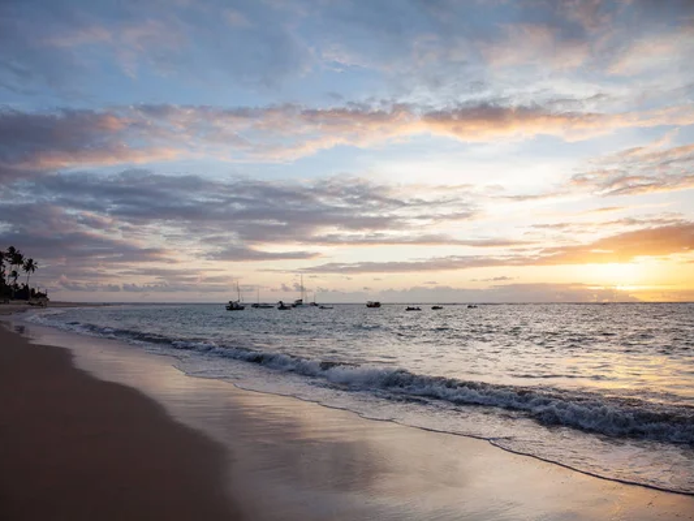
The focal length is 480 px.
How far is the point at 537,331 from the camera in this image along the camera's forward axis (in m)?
55.2

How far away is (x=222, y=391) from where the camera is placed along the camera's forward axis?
592 inches

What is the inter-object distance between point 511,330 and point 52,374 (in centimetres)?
5077

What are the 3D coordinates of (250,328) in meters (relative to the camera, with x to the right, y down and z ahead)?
(-11.68, 8.32, 57.93)

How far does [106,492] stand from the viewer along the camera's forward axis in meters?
6.02

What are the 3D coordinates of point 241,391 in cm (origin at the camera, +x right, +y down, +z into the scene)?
(-338, 420, 1530)

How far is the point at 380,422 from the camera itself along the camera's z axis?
11371 mm

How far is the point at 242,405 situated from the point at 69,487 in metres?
6.84

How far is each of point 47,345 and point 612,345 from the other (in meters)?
38.3

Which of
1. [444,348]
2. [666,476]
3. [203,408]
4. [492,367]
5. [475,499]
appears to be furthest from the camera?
[444,348]

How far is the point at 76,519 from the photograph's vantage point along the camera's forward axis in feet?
17.1

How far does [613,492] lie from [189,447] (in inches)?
268

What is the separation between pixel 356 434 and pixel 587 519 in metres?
4.86

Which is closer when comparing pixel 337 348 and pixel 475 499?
pixel 475 499

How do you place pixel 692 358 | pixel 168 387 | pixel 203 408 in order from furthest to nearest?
pixel 692 358, pixel 168 387, pixel 203 408

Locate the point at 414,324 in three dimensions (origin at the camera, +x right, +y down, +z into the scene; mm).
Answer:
(9855, 9486, 70775)

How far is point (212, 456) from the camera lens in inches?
316

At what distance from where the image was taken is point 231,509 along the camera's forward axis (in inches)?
227

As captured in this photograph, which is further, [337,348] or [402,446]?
[337,348]

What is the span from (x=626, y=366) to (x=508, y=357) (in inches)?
225

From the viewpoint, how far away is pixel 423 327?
6296 centimetres

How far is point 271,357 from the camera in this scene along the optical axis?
2383cm

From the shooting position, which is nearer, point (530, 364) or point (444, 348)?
point (530, 364)
